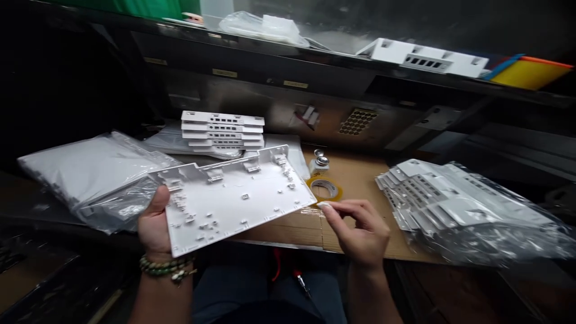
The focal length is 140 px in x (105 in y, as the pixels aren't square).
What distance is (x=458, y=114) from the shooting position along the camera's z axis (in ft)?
1.589

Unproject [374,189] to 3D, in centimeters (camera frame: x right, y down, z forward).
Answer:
(32.0, 12.5, 50.7)

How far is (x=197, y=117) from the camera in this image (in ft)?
1.293

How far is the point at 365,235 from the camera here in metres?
0.191

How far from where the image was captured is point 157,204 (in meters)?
0.202

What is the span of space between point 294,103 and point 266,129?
0.599ft

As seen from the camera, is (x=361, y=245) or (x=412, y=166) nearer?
(x=361, y=245)

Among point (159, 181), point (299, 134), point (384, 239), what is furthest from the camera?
point (299, 134)

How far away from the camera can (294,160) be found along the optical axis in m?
0.503

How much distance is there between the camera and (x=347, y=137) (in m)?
0.623

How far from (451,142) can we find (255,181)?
103.8 centimetres

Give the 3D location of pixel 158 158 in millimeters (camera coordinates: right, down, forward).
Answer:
(-307, -14, 338)

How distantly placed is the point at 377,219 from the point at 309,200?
0.107 metres

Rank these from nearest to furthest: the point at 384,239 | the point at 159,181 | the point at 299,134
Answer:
1. the point at 384,239
2. the point at 159,181
3. the point at 299,134

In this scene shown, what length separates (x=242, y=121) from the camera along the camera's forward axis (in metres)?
0.432

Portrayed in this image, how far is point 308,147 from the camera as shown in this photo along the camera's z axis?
701 millimetres

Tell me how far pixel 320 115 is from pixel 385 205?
0.485 meters

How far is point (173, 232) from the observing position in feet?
0.654

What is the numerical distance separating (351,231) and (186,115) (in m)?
0.516

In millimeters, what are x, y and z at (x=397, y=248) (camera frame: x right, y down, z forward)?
(284, 289, 358)

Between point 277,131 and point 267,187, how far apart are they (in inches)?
17.08

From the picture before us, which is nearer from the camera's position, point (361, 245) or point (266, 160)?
point (361, 245)
